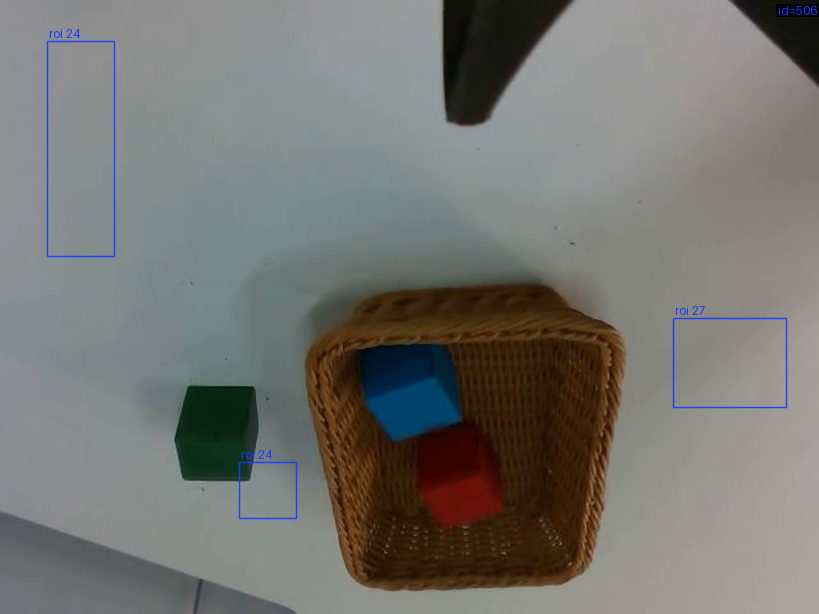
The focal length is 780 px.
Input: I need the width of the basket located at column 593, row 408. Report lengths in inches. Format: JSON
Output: {"answer_in": 7.7}
